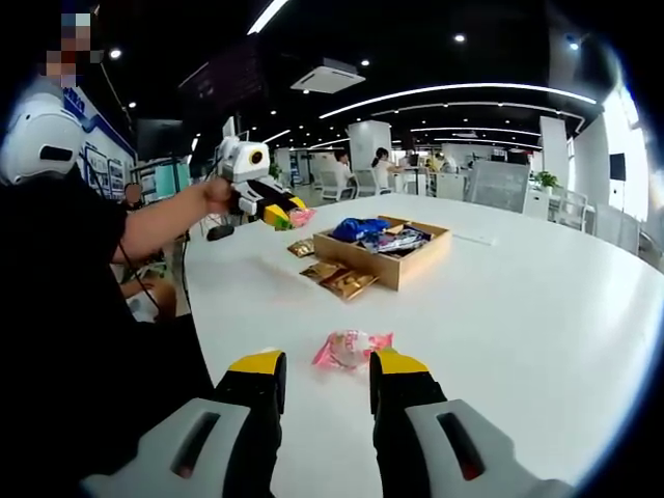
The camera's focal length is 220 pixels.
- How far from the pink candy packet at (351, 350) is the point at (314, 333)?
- 65 millimeters
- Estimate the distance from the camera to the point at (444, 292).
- 275 millimeters
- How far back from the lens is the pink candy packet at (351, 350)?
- 175 millimeters
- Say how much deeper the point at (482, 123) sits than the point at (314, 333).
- 3905 millimeters
